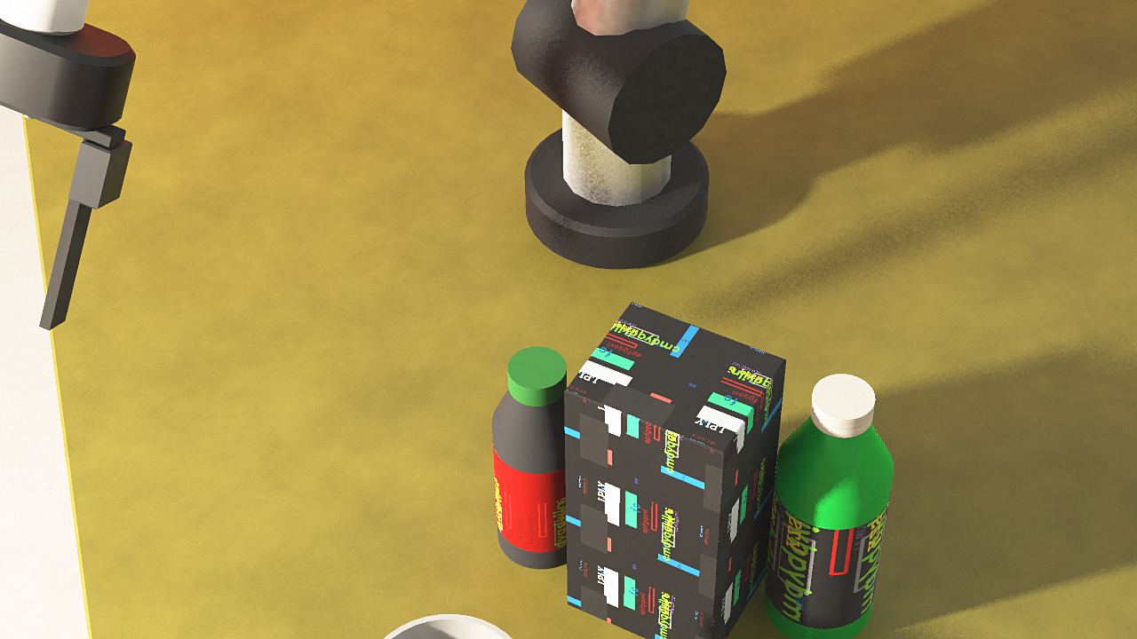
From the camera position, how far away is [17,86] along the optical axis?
3.134 ft

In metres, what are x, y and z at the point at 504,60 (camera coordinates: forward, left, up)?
(1.427, 0.045, 0.182)

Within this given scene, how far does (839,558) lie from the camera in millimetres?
1019

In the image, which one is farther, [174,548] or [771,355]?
[174,548]

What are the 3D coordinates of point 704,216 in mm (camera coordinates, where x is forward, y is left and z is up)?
(1294, -87, 65)

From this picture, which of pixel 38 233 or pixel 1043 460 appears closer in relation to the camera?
pixel 1043 460

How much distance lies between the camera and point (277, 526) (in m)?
1.131

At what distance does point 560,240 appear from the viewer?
4.165ft

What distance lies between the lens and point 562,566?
111.0 cm

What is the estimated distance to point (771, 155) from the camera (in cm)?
135.2

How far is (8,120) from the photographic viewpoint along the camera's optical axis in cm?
258.8

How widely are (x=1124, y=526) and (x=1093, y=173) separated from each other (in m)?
0.300

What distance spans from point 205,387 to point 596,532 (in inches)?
11.63

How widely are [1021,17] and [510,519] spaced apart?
60.7 centimetres

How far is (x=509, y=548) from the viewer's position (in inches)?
43.58

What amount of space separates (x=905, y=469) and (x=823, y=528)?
0.553 ft

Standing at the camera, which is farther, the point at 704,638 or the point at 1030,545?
the point at 1030,545

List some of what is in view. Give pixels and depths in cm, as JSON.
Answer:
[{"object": "bottle", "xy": [532, 460], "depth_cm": 104.5}]
